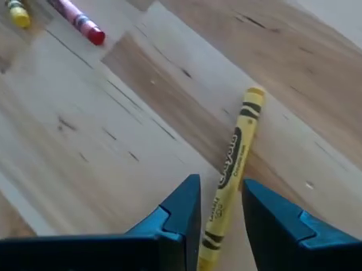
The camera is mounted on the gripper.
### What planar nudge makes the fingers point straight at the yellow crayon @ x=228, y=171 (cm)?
0.1 cm to the right / 0.3 cm up

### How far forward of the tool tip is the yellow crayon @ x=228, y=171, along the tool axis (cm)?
about 0.8 cm

